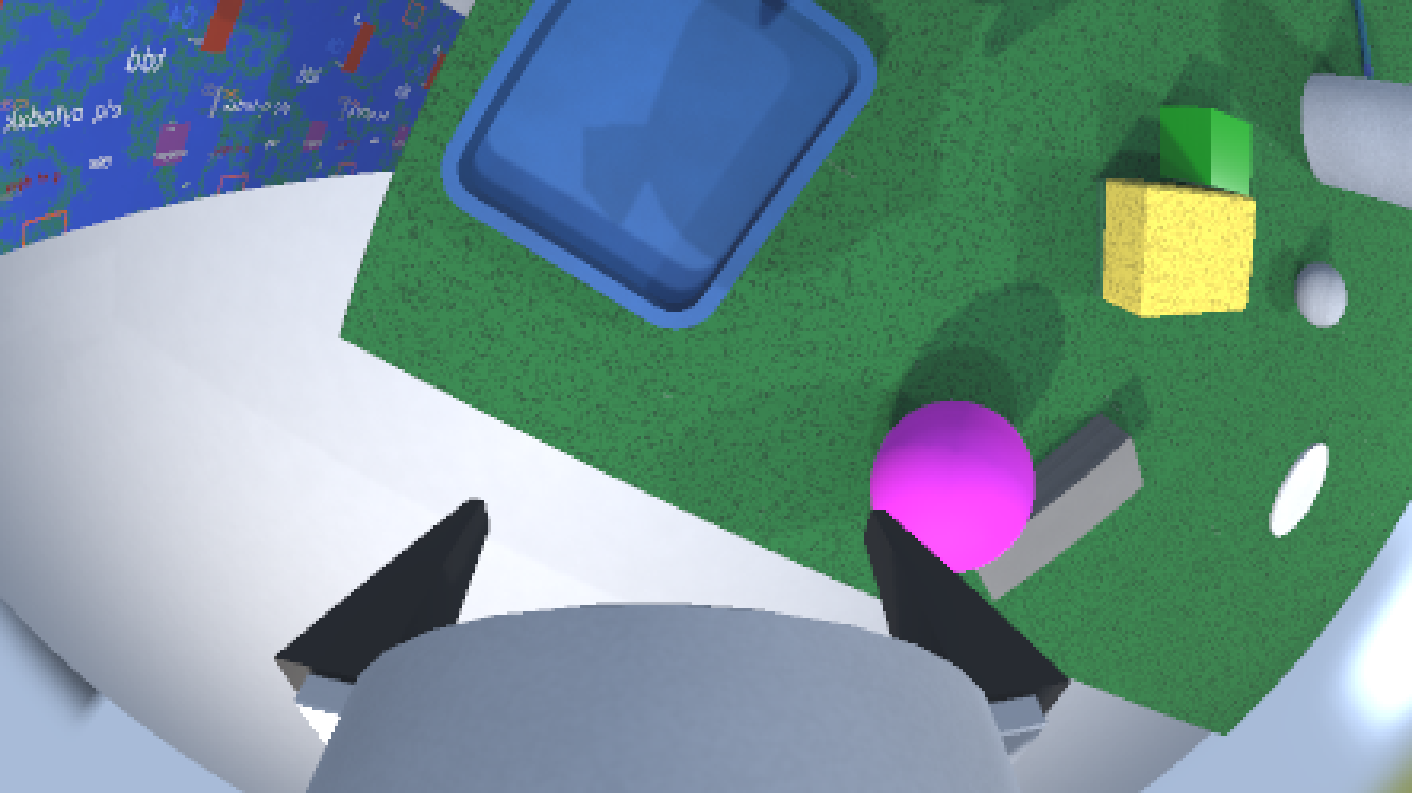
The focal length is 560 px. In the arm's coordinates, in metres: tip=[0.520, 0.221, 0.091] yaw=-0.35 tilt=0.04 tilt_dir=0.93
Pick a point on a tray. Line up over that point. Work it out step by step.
Tray: pixel (658, 116)
Spot straight below the gripper: (677, 333)
Gap right in the image ≈ -0.010 m
Gap up in the image ≈ 0.090 m
Image right, in the arm's axes = (cos(yaw), sin(yaw)) = (cos(-0.35), sin(-0.35)) = (0.939, -0.343)
Image up, in the arm's axes = (-sin(yaw), cos(yaw)) = (0.343, 0.939)
Move = gap right × image right + gap up × image up = -0.010 × (0.939, -0.343) + 0.090 × (0.343, 0.939) = (0.021, 0.088) m
New position = tip + move = (0.520, 0.221) + (0.021, 0.088) = (0.541, 0.309) m
Distance to move = √(0.021² + 0.088²) = 0.090 m
Lined up before the move (within 0.02 m)? 0.090 ≥ 0.02, so no
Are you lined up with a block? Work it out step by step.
Block: pixel (1069, 501)
Spot straight below the gripper: (677, 333)
Gap right in the image ≈ 0.202 m
Gap up in the image ≈ -0.066 m
Image right, in the arm's axes = (cos(yaw), sin(yaw)) = (cos(-0.35), sin(-0.35)) = (0.939, -0.343)
Image up, in the arm's axes = (-sin(yaw), cos(yaw)) = (0.343, 0.939)
Move = gap right × image right + gap up × image up = 0.202 × (0.939, -0.343) + (-0.066) × (0.343, 0.939) = (0.167, -0.131) m
New position = tip + move = (0.520, 0.221) + (0.167, -0.131) = (0.687, 0.090) m
Distance to move = √(0.167² + (-0.131)²) = 0.212 m
Lined up (within 0.02 m)? 0.212 ≥ 0.02, so no
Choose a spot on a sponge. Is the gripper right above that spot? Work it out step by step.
Sponge: pixel (1171, 246)
Spot straight below the gripper: (677, 333)
Gap right in the image ≈ 0.214 m
Gap up in the image ≈ 0.070 m
Image right, in the arm's axes = (cos(yaw), sin(yaw)) = (cos(-0.35), sin(-0.35)) = (0.939, -0.343)
Image up, in the arm's axes = (-sin(yaw), cos(yaw)) = (0.343, 0.939)
Move = gap right × image right + gap up × image up = 0.214 × (0.939, -0.343) + 0.070 × (0.343, 0.939) = (0.225, -0.008) m
New position = tip + move = (0.520, 0.221) + (0.225, -0.008) = (0.745, 0.213) m
Distance to move = √(0.225² + (-0.008)²) = 0.225 m
Lined up (within 0.02 m)? 0.225 ≥ 0.02, so no
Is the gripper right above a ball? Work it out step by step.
Ball: pixel (954, 482)
Spot straight below the gripper: (677, 333)
Gap right in the image ≈ 0.103 m
Gap up in the image ≈ -0.032 m
Image right, in the arm's axes = (cos(yaw), sin(yaw)) = (cos(-0.35), sin(-0.35)) = (0.939, -0.343)
Image up, in the arm's axes = (-sin(yaw), cos(yaw)) = (0.343, 0.939)
Move = gap right × image right + gap up × image up = 0.103 × (0.939, -0.343) + (-0.032) × (0.343, 0.939) = (0.086, -0.065) m
New position = tip + move = (0.520, 0.221) + (0.086, -0.065) = (0.606, 0.156) m
Distance to move = √(0.086² + (-0.065)²) = 0.108 m
Lined up (within 0.02 m)? 0.108 ≥ 0.02, so no
